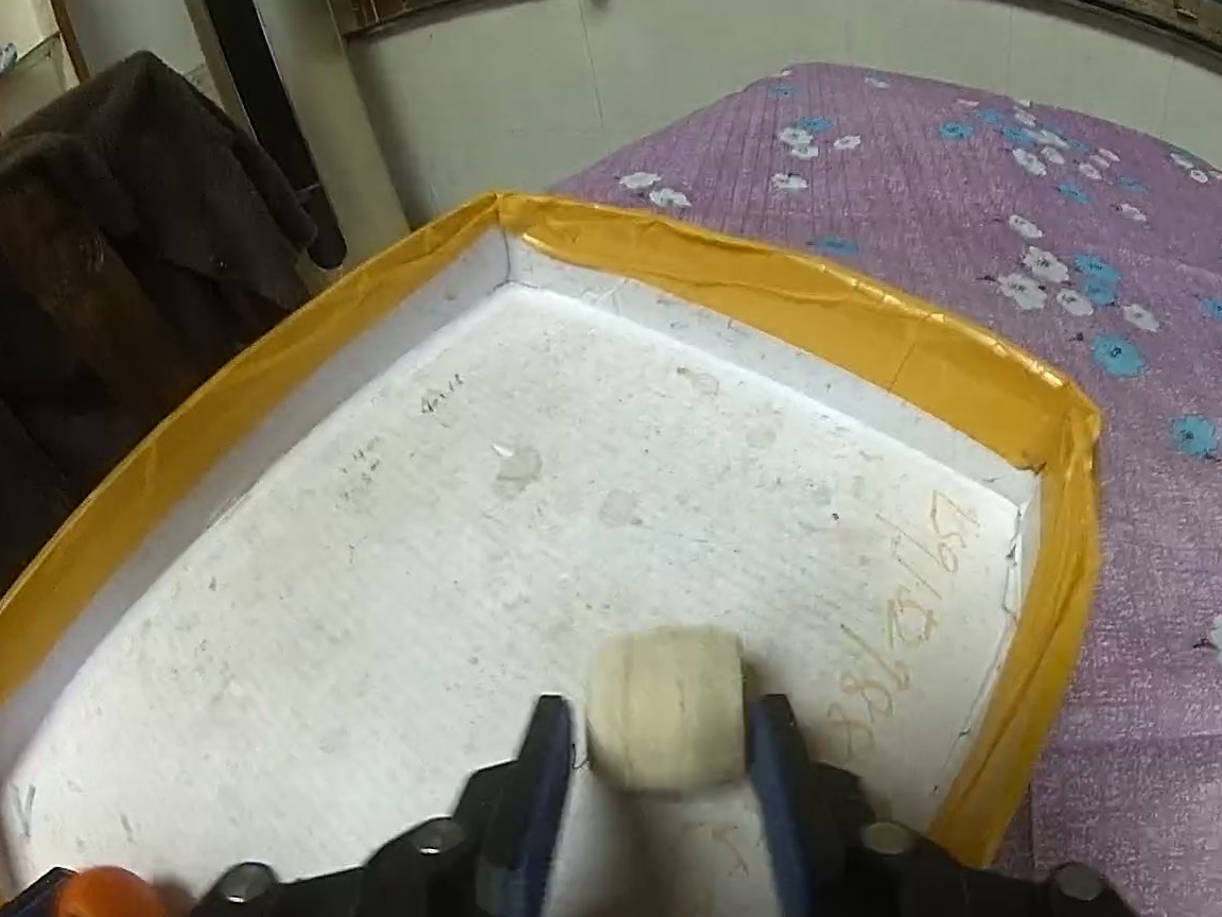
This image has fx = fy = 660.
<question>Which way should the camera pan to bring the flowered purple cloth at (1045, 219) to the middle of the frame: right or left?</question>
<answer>right</answer>
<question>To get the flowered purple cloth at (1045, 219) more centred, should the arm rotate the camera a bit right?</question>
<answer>yes</answer>
